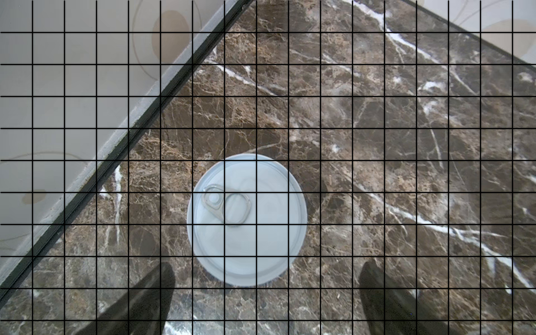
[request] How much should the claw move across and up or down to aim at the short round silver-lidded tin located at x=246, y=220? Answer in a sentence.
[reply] Jog 0.011 m left and 0.006 m up.
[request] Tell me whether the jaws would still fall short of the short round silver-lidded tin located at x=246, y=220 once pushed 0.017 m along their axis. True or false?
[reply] True
